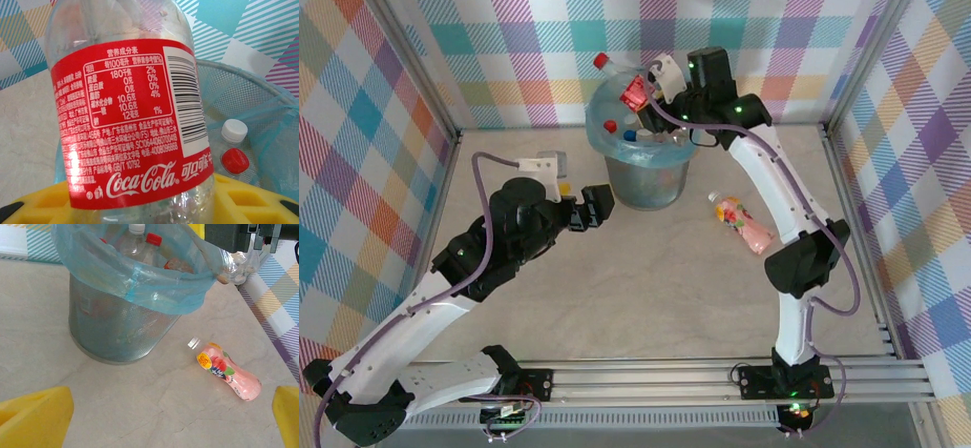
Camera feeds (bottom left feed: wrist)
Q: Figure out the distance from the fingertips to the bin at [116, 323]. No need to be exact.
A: About 0.28 m.
